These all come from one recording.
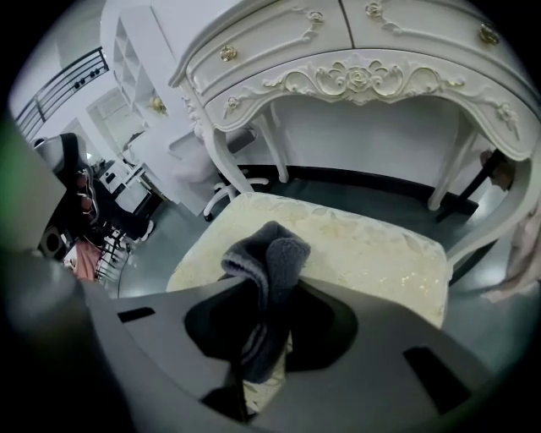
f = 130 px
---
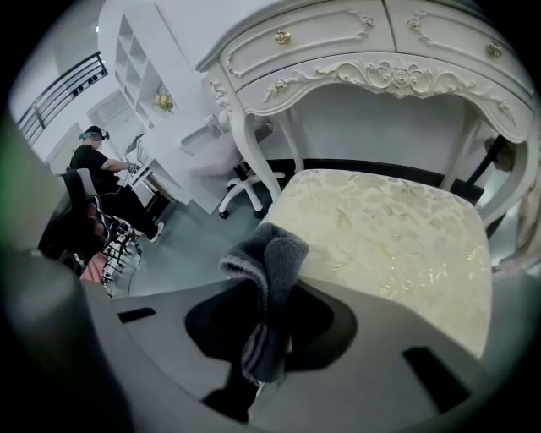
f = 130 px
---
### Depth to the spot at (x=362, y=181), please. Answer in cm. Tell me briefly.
Looks like 15.8 cm.

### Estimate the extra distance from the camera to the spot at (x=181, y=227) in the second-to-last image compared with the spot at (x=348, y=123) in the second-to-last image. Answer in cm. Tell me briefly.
Roughly 54.9 cm.

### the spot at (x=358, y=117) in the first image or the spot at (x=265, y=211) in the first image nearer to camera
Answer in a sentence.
It looks like the spot at (x=265, y=211) in the first image is nearer.

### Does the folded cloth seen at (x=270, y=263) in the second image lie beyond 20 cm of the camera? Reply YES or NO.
NO

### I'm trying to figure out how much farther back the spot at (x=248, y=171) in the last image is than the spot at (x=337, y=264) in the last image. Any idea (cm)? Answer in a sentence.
I'd say 76.8 cm.

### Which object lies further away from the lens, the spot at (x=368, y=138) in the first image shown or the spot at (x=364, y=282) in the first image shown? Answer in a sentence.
The spot at (x=368, y=138) in the first image shown is further.

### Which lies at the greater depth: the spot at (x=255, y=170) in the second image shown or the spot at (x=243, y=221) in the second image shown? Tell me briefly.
Farther: the spot at (x=243, y=221) in the second image shown

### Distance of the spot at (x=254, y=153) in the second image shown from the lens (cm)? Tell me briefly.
Looks like 45.6 cm.

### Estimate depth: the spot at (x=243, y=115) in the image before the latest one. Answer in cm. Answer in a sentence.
Its depth is about 25.0 cm.

